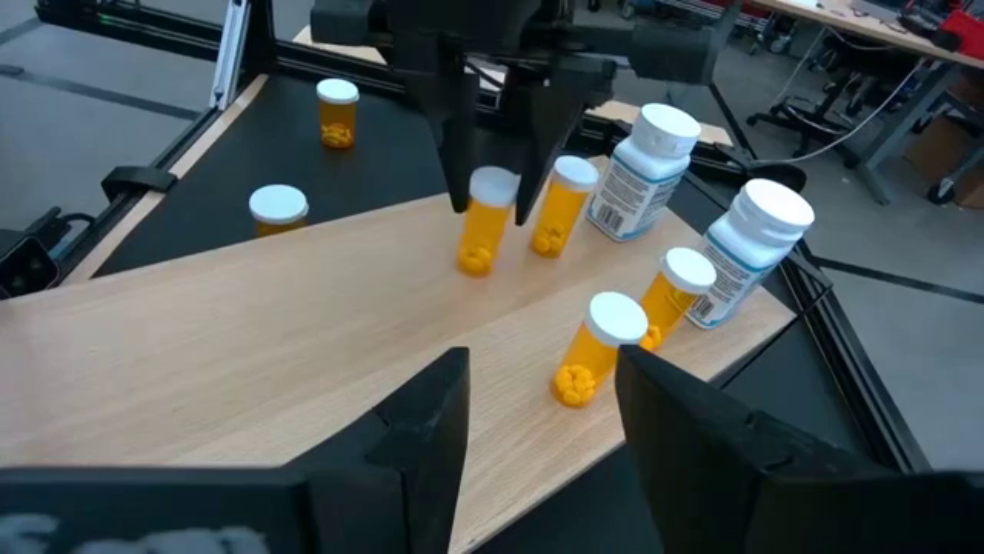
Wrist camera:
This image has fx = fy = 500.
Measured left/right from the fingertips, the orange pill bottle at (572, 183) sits 3.3 cm to the right.
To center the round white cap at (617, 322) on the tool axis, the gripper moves 4.1 cm to the right and 3.5 cm down.
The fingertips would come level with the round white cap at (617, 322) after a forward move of 9.3 cm.
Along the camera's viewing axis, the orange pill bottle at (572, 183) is 27.7 cm out.
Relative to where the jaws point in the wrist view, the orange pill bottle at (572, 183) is 0.8 cm up.
